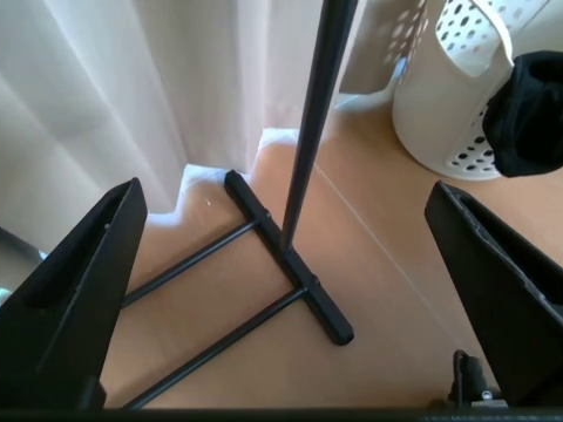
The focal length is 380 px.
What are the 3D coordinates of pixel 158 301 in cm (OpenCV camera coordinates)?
(-23.5, 17.4, 72.3)

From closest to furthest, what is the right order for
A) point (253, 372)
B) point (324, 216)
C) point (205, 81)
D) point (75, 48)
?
point (75, 48)
point (205, 81)
point (253, 372)
point (324, 216)

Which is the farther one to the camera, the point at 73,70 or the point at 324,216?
the point at 324,216

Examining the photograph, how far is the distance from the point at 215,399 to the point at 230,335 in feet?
0.357

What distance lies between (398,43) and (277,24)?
0.989ft

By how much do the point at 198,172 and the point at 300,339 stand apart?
40.3 cm

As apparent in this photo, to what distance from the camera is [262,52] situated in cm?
63.1

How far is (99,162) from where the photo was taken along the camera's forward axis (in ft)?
1.878

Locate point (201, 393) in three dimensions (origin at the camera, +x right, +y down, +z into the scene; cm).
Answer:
(-14.1, 31.9, 66.2)

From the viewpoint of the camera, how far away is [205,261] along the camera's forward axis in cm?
76.1

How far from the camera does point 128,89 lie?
48.6cm

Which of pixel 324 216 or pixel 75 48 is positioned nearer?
pixel 75 48

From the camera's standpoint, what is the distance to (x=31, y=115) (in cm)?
46.1

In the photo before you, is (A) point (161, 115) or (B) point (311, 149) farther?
(A) point (161, 115)

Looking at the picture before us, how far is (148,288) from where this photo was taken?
71.9cm

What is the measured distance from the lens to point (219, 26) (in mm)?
461

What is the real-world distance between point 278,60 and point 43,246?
496 millimetres

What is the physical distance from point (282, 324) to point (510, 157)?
0.465 meters

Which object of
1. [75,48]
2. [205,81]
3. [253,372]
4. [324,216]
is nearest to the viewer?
[75,48]

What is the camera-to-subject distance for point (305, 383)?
0.679 metres

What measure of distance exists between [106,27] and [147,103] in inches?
5.86

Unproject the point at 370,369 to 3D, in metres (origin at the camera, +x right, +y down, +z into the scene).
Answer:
(0.158, 0.285, 0.695)

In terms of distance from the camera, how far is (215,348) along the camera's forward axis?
681 mm
